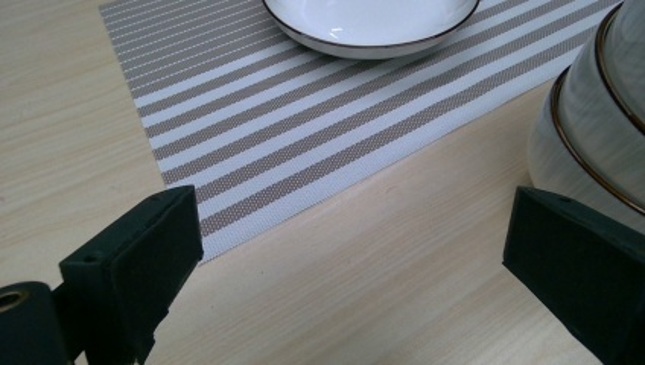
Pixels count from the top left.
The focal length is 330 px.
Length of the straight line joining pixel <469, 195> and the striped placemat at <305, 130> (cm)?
11.6cm

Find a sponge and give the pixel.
No sponge visible

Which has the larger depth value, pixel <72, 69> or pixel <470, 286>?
Pixel <72, 69>

